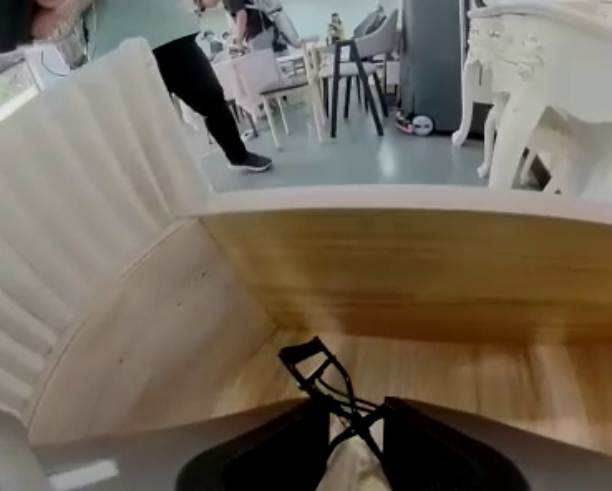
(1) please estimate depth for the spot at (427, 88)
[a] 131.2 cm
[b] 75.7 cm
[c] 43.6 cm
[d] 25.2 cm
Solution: a
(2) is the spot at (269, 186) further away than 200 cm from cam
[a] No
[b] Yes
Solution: a
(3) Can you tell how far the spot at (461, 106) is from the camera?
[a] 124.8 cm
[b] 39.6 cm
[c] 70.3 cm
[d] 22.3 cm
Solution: a
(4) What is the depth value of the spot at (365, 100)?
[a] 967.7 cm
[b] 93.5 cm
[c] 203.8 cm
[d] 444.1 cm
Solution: c
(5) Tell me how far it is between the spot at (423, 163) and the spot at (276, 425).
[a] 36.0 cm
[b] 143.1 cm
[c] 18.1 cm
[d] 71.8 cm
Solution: b
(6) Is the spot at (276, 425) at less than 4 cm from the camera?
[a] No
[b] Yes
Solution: a
